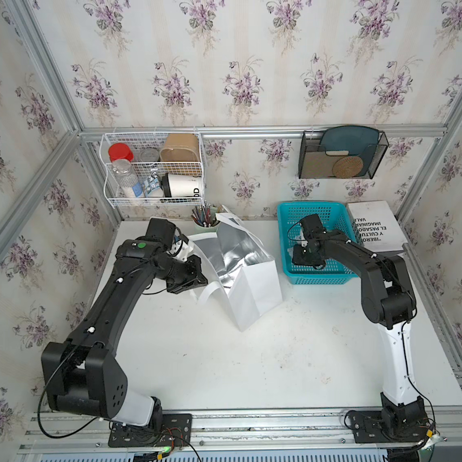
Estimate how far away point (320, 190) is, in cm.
118.3
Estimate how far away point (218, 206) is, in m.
1.222
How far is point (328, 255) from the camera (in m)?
0.784
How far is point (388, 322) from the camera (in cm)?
60.4
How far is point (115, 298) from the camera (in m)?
0.489
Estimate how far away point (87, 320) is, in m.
0.458
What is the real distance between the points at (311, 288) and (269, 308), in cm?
16.7
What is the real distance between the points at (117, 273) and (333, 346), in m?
0.662
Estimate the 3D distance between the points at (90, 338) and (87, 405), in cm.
9.6
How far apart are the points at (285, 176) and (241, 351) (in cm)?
64.9
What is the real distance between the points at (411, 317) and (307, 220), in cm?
39.0
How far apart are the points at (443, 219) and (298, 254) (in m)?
0.530
